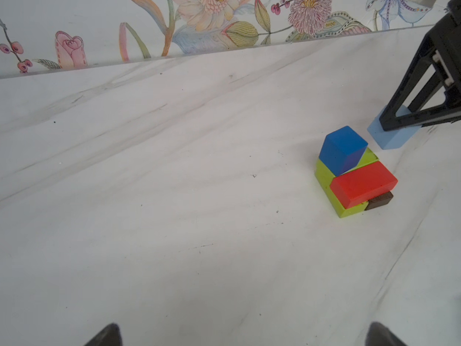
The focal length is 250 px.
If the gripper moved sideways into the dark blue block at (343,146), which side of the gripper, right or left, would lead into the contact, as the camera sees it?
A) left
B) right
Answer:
B
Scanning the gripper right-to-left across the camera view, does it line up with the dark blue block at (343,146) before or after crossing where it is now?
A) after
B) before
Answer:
B
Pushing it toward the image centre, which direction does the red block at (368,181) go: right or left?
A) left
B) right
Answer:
A
